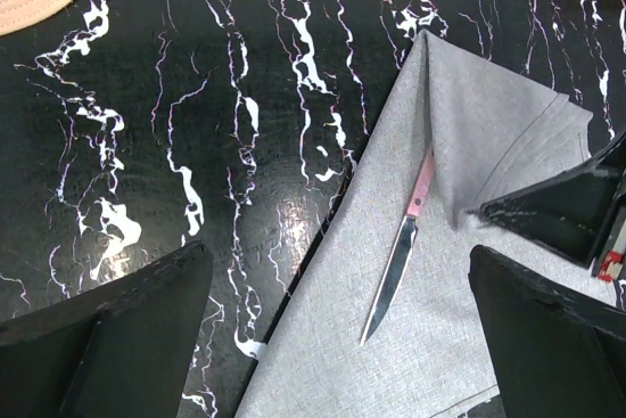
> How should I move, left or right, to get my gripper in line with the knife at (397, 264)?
right
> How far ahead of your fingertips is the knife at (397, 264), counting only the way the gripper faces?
0.12 metres
